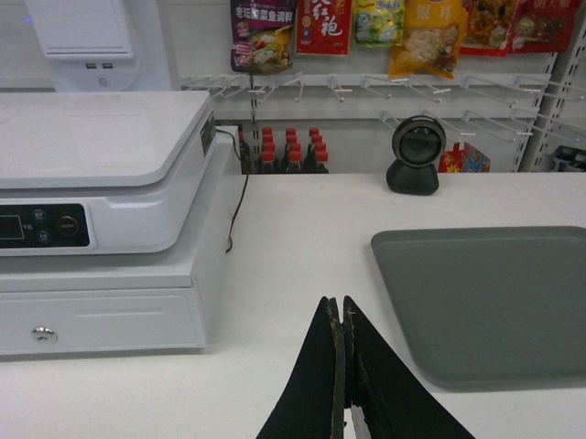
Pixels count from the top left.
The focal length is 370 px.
Input: I need the actual distance from point column 302, row 367 to point column 559, row 63, not the on-screen one. Answer in cm. Just the number.
Output: 136.6
Input: Give the depth of point column 302, row 367 relative to the camera. Answer in cm. Just the number.
Output: 7.4
Input: Can you estimate how far point column 210, row 305 is from point column 392, row 207 (cm)? Just the number.
Output: 37.5
Input: I'd like the distance from the camera to point column 356, row 39. Answer in cm. Just the number.
Output: 97.3
Input: What's nearer the camera in this picture, point column 392, row 207 or point column 210, row 305?
Output: point column 210, row 305
Input: How far away from the viewer does point column 515, row 306 sit (cm)? Just the number.
Output: 42.8
